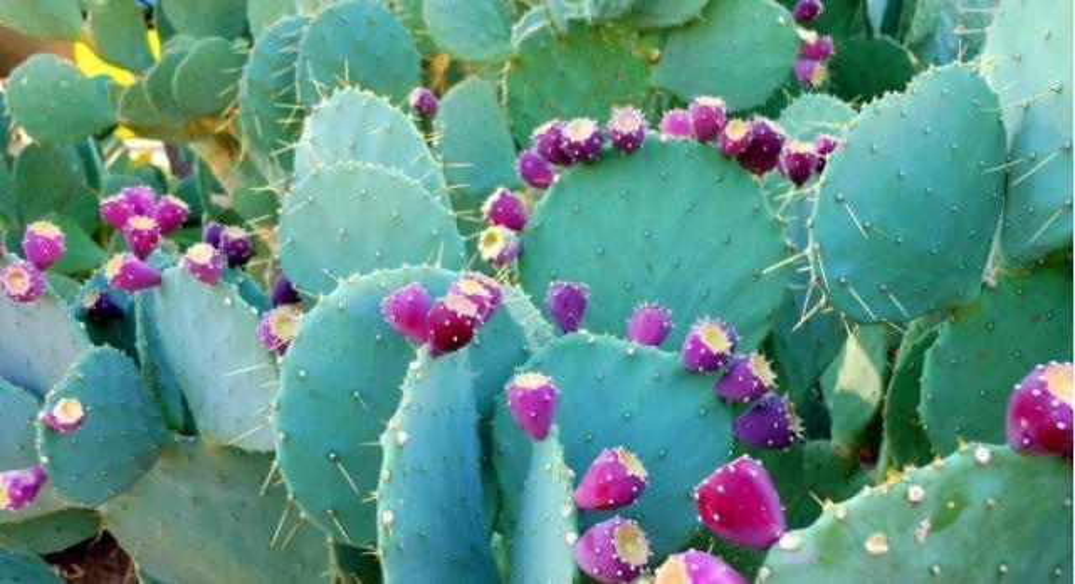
Measured in 3D, the distance from the purple cactus fruit at (1042, 411) to the green cactus pad at (360, 395) is 0.5 m.
Checking the purple cactus fruit at (1042, 411) against the blue-green cactus pad at (660, 240), the one with less depth is the purple cactus fruit.
The estimated depth of the green cactus pad at (360, 395) from the camera is 1.4 m.
The z-distance from the camera to point (865, 299) is 1.4 m.
The Euclidean distance from the blue-green cactus pad at (660, 240) to point (996, 373) measures 0.3 m.
